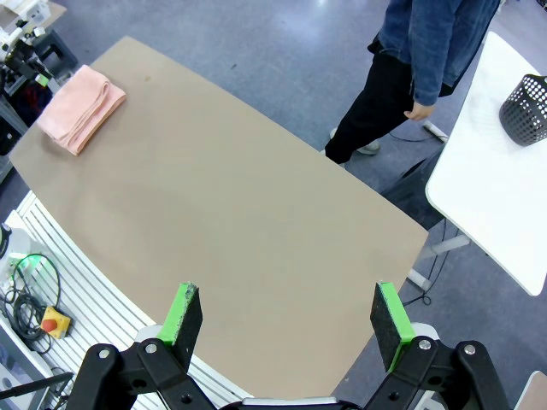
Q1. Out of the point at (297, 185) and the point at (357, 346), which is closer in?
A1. point at (357, 346)

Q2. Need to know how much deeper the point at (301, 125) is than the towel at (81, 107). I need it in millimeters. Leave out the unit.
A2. 1095

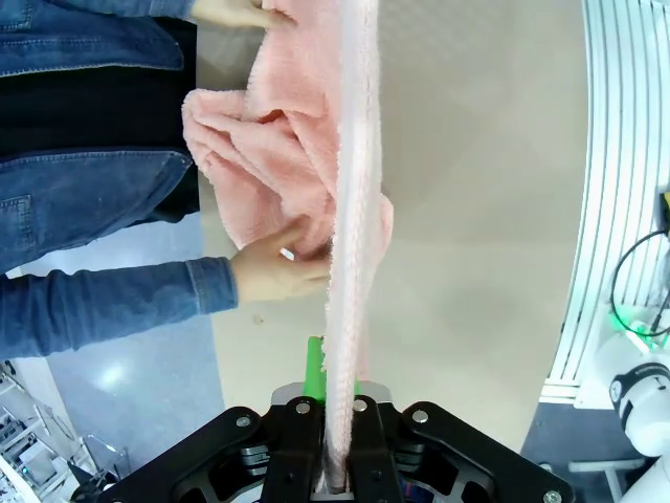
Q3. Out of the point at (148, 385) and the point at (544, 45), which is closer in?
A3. point at (544, 45)

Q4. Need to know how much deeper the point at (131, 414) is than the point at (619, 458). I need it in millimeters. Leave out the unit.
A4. 935

